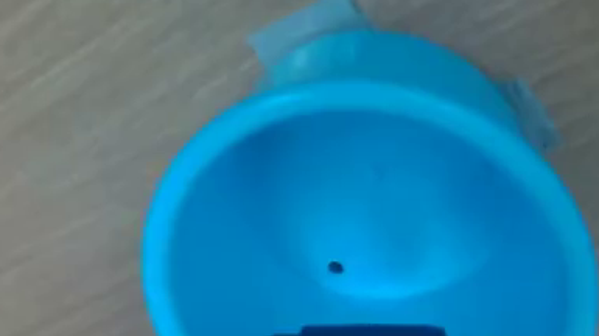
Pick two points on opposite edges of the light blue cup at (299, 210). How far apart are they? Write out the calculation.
Physical size ~ 9.3 cm
Endpoints: (145, 223), (567, 188)
Size in pixels = sqrt((567 - 145)**2 + (223 - 188)**2) = 423 px
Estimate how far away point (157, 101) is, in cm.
29.2
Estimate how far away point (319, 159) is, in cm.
28.0
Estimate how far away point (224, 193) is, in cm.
26.4
